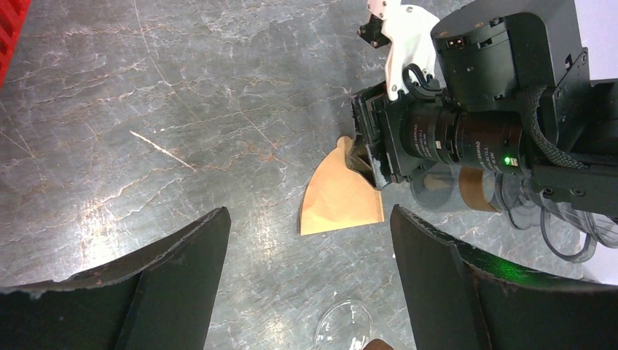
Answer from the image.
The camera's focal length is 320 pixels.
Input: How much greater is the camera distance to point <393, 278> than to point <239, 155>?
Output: Around 8.8cm, I think.
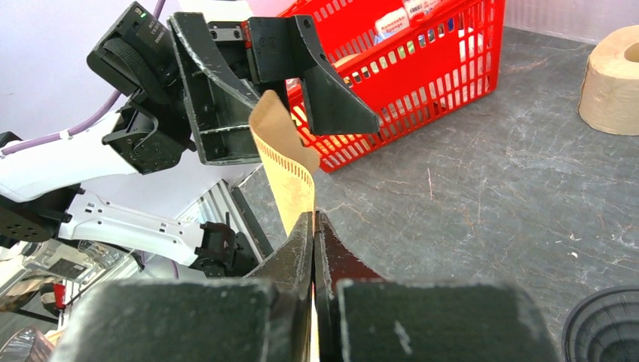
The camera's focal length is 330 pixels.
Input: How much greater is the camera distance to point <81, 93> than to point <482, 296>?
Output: Around 60.2cm, I think.
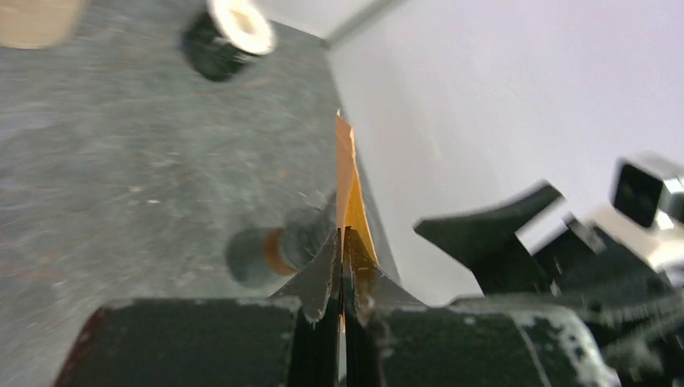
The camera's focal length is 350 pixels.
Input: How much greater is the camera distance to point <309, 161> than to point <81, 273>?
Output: Around 33.3cm, I think.
